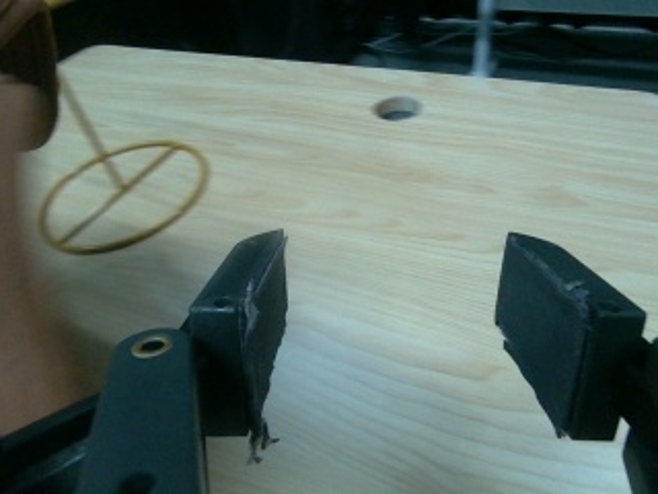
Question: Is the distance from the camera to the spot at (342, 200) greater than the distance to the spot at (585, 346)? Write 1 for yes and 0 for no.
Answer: 1

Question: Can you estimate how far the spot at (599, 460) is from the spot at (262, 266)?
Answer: 21.9 cm.

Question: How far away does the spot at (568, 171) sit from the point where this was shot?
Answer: 35.9 cm.

